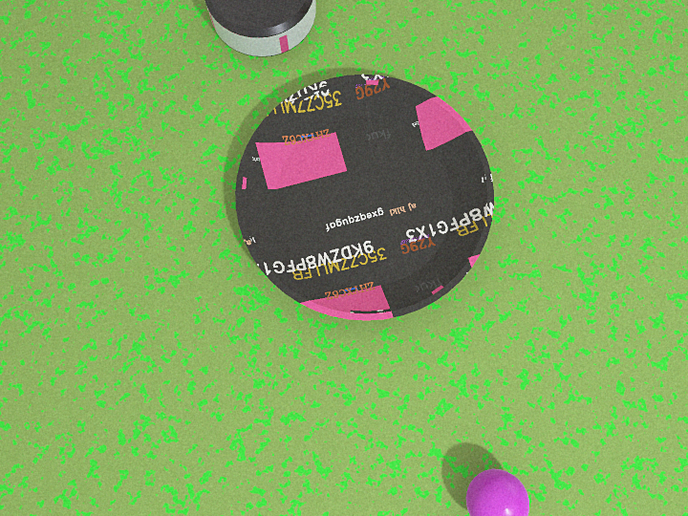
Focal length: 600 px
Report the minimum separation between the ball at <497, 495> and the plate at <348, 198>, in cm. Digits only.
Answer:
11
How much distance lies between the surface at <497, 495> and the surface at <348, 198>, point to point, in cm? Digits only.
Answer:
23
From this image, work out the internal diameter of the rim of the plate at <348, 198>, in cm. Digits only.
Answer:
18
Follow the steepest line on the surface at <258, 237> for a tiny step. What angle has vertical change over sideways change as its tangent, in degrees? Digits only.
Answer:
40
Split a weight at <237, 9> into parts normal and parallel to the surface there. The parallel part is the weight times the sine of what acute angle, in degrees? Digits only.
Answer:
0
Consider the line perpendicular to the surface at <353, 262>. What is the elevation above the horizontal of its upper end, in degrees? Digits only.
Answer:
90
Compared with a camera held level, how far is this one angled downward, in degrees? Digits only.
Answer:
77
